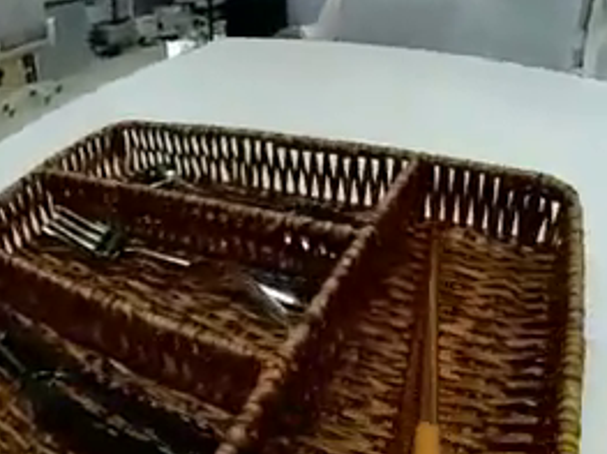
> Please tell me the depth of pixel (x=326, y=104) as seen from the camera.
52.6 cm
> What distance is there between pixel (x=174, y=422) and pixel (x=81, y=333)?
7.1 cm
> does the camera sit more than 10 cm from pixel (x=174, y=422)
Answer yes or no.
Yes
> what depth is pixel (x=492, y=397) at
18.3 cm
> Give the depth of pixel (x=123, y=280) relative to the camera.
27.4 cm
